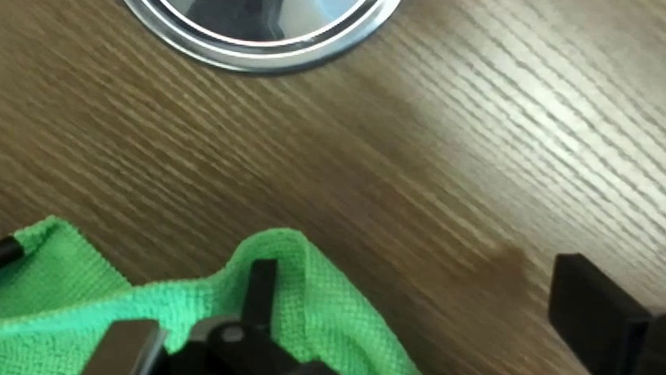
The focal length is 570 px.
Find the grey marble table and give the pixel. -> Not found
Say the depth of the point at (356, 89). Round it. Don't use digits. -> Nineteen centimetres
